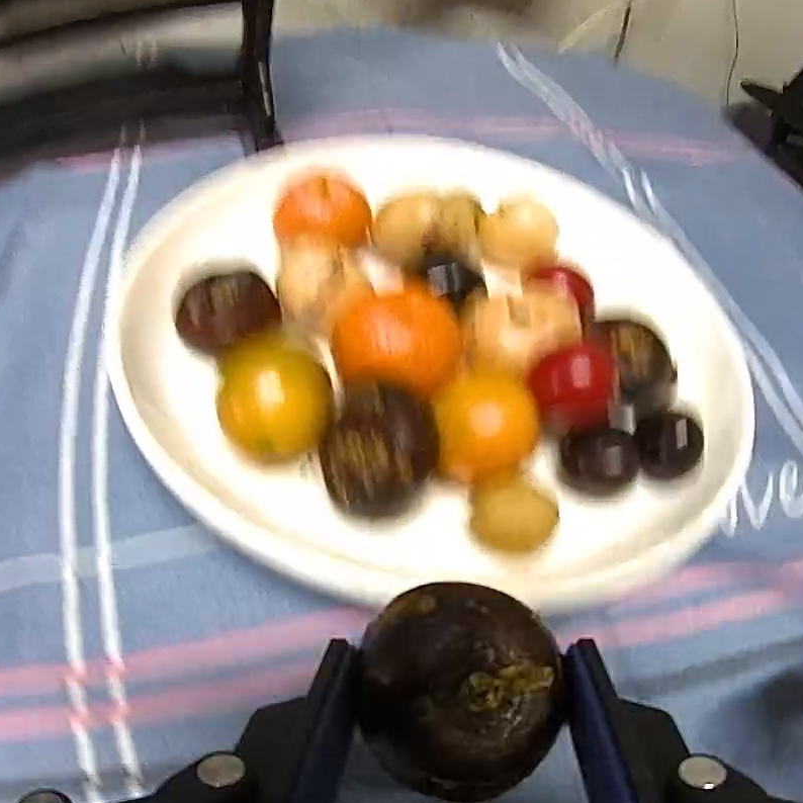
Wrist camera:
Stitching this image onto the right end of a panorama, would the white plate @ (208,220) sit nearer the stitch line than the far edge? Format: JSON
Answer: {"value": "yes"}
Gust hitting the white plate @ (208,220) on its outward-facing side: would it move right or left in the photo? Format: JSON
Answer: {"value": "right"}
